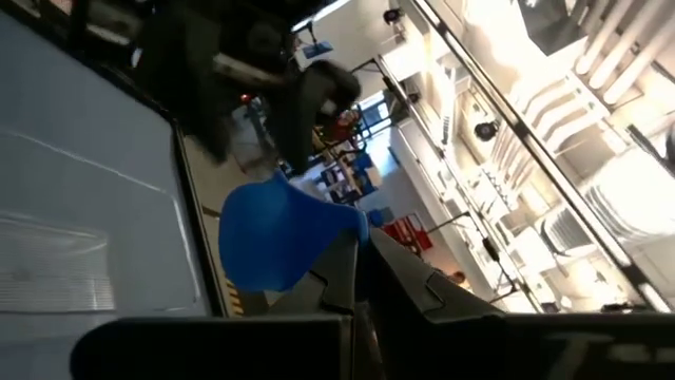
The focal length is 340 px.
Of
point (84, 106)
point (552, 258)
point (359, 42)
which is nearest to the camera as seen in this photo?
point (84, 106)

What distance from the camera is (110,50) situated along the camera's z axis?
0.622 feet

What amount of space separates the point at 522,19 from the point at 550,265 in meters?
3.042

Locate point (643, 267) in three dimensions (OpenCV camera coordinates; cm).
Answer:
(239.7, 61.4, 264.5)

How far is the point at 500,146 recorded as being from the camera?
4.416 m

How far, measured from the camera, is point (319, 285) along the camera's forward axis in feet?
0.224

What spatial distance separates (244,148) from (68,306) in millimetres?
3531

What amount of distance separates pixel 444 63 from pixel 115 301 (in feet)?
16.329

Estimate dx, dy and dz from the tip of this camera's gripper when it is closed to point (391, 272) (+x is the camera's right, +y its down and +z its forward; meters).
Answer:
(0.001, 0.000, -0.035)

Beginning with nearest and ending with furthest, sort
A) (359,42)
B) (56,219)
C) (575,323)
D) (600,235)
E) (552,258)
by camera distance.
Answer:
(575,323), (56,219), (600,235), (552,258), (359,42)

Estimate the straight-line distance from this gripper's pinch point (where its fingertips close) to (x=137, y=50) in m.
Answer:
0.184

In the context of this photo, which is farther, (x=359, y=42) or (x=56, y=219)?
(x=359, y=42)

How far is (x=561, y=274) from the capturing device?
3.979 m

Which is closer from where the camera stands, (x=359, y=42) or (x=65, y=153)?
(x=65, y=153)

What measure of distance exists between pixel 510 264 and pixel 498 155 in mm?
1467

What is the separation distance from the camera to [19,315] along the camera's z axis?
0.313 metres

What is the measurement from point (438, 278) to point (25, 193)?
473mm

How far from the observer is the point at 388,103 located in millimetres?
4948

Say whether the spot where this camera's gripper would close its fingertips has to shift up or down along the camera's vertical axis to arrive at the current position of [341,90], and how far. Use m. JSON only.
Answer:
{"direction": "up", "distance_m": 0.093}

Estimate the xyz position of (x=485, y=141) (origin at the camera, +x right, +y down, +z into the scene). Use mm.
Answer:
(1980, -619, 4531)

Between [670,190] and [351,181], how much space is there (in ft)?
10.585

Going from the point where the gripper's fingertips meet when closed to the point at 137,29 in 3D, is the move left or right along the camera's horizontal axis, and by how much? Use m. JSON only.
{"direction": "left", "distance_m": 0.117}

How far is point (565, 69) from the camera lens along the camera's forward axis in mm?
2591

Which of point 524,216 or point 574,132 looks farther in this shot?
point 524,216

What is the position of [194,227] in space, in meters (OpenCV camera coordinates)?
(-0.266, 0.073, 0.645)

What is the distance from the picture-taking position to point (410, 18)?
4.815 metres

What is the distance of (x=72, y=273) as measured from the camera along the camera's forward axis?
0.378 metres
